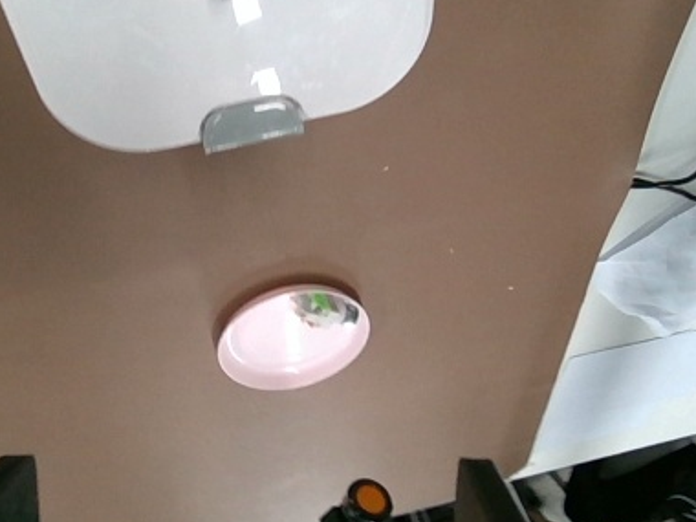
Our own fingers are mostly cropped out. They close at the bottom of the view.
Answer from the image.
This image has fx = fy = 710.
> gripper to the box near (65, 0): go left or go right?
Left
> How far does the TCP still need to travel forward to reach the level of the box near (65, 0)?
0.218 metres
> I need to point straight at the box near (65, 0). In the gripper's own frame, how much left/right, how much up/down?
Left by 0.108 metres, up by 0.163 metres
